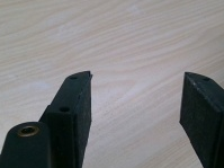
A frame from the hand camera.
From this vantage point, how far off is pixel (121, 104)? Depth: 9.3 inches.
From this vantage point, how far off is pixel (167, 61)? Depth: 11.1 inches.
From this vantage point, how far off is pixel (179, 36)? Depth: 12.3 inches.
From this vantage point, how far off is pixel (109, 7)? Depth: 12.9 inches.
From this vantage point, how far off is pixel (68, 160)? Depth: 3.3 inches.
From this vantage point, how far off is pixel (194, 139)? Depth: 3.9 inches.
